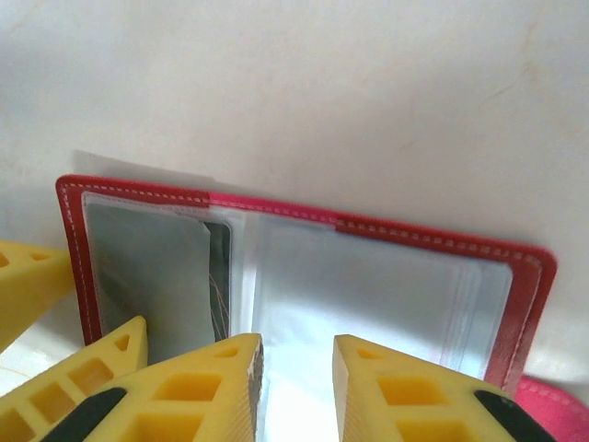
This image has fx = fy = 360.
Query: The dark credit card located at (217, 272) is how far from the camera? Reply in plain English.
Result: It's 126 mm away.
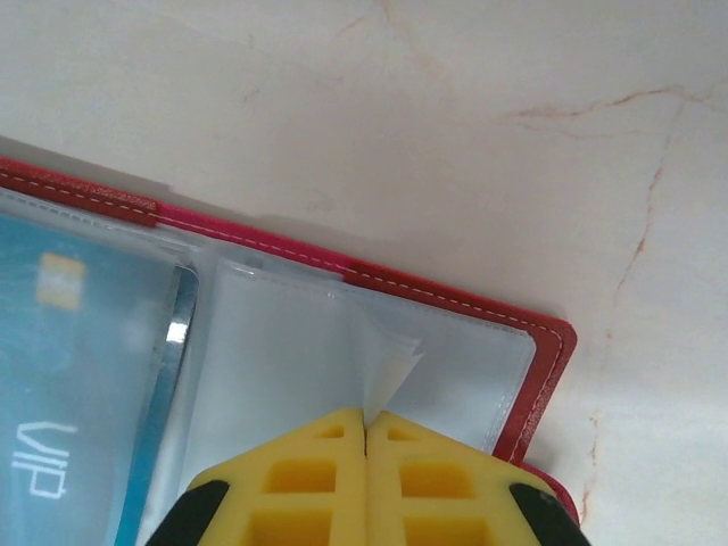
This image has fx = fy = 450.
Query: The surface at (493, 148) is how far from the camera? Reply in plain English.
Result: It's 99 mm away.
